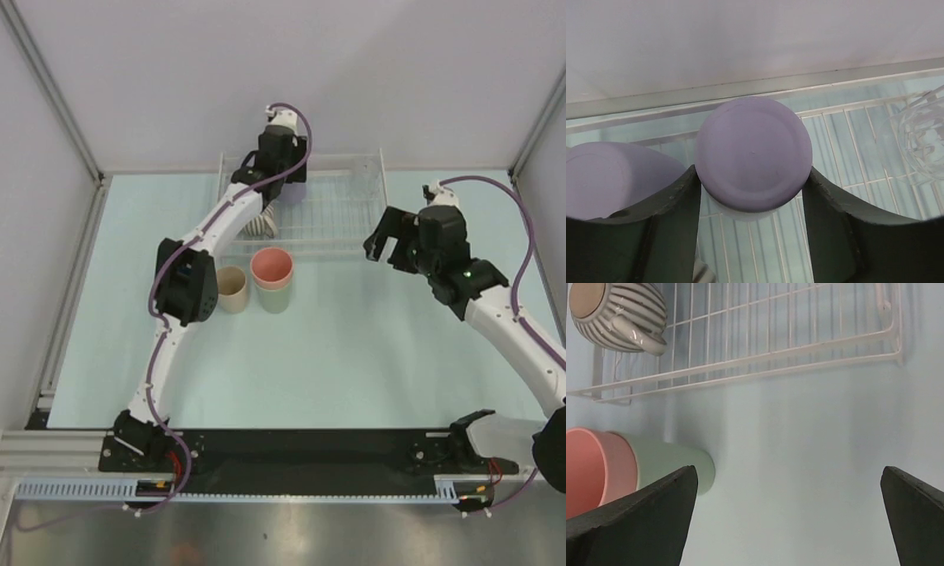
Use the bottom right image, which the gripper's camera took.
Relative to the fingertips, the closer of the ribbed cup at <614, 295> and the pink cup at <585, 473> is the pink cup.
